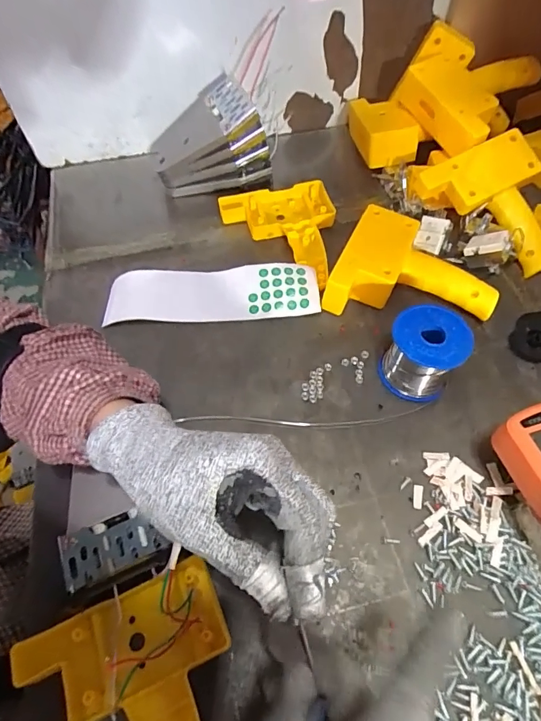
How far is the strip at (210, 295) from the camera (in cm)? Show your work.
Endpoints: (107, 300), (319, 289)
Actual size ≈ 22.2 cm
Size in the image = √((319 - 107)² + (300 - 289)²) = 212 px
Focal length ≈ 420 px
Distance from the camera = focal length × actual size / size in the image = 420 × 22.2 / 212 = 44.0 cm
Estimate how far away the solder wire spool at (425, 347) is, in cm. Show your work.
Endpoints: (453, 310), (389, 391)
Actual size ≈ 9.1 cm
Size in the image = √((453 - 389)² + (391 - 310)²) = 103 px
Distance from the camera = focal length × actual size / size in the image = 420 × 9.1 / 103 = 37.1 cm
